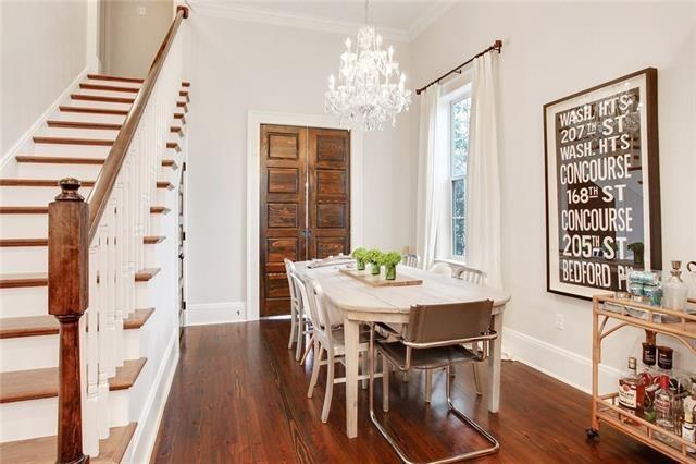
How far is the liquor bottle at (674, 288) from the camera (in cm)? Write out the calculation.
Edges: (675, 260), (674, 310)
Physical size ≈ 25.5 cm
Size in the image = √((675 − 674)² + (310 − 260)²) = 50 px
Focal length ≈ 390 px
Distance = focal length × physical size ÷ size in the image = 390 × 25.5 ÷ 50 = 198.9 cm
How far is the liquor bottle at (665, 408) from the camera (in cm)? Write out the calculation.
Edges: (663, 374), (664, 439)
Physical size ≈ 32.2 cm
Size in the image = √((664 − 663)² + (439 − 374)²) = 65 px
Distance = focal length × physical size ÷ size in the image = 390 × 32.2 ÷ 65 = 193.2 cm
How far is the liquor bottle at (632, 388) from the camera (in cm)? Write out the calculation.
Edges: (632, 356), (630, 410)
Physical size ≈ 28.9 cm
Size in the image = √((632 − 630)² + (410 − 356)²) = 54 px
Distance = focal length × physical size ÷ size in the image = 390 × 28.9 ÷ 54 = 208.7 cm
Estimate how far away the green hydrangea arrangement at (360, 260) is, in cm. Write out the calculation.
Edges: (359, 247), (359, 270)
Physical size ≈ 19.3 cm
Size in the image = 270 − 247 = 23 px
Distance = focal length × physical size ÷ size in the image = 390 × 19.3 ÷ 23 = 327.3 cm
